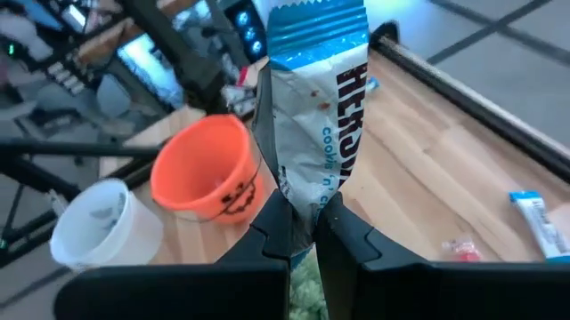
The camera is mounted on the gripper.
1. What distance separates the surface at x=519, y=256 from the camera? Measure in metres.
0.337
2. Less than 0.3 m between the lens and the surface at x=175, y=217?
no
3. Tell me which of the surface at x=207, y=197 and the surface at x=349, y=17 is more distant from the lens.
surface at x=207, y=197
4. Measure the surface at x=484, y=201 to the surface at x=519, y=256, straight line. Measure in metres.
0.076
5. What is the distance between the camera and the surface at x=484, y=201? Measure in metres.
0.385
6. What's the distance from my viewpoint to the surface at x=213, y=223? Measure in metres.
0.523
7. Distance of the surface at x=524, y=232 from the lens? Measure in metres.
0.349
